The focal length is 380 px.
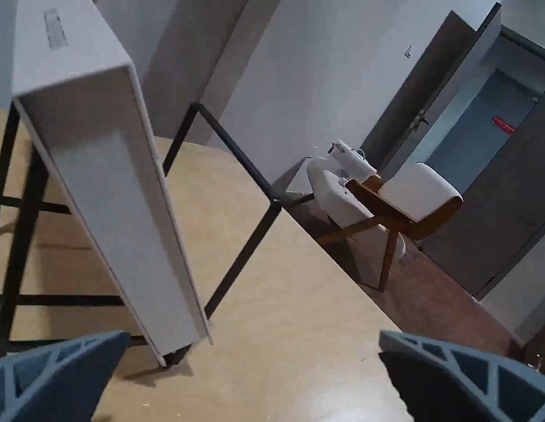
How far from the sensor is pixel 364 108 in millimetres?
2949

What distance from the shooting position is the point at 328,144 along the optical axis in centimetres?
266.2

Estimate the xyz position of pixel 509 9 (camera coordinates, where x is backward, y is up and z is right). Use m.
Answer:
(-3.235, 1.880, 2.194)

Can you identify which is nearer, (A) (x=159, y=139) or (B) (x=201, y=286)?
(B) (x=201, y=286)

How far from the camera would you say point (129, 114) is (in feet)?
0.353

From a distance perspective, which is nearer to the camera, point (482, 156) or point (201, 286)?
point (201, 286)

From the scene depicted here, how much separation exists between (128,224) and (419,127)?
3.464 meters

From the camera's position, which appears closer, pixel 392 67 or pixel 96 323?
pixel 96 323

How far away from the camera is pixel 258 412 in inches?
10.00

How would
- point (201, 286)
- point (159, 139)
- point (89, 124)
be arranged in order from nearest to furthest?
point (89, 124) → point (201, 286) → point (159, 139)

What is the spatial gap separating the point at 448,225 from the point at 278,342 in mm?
3630

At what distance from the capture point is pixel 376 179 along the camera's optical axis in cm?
260.5

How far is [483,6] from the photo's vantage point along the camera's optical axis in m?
3.117

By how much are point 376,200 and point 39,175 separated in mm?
2101

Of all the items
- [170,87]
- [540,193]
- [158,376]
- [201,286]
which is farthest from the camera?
[540,193]

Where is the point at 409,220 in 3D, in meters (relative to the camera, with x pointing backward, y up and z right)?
(-2.155, -0.047, 0.785)

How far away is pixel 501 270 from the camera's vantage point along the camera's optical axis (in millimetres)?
3255

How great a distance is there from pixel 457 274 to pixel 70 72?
390.0 centimetres

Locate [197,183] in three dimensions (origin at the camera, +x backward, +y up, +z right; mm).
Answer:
(-487, 37, -97)

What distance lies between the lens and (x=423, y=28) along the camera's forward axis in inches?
108.27

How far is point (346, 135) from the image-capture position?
303.9 centimetres

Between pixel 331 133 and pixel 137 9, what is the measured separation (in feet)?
5.433

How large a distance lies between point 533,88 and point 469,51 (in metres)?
2.647
